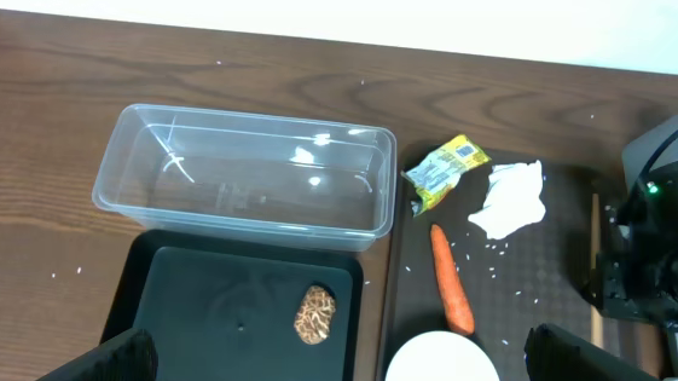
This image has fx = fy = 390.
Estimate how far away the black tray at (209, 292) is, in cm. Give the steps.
True size ≈ 27.5 cm
Edges: (110, 314), (354, 346)
Size in the image = √((354 − 110)² + (346 − 314)²) = 246 px
Depth = focal length × true size ÷ size in the image = 390 × 27.5 ÷ 246 = 43.6 cm
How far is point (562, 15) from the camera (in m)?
0.545
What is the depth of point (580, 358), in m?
0.076
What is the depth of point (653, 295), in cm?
35.1
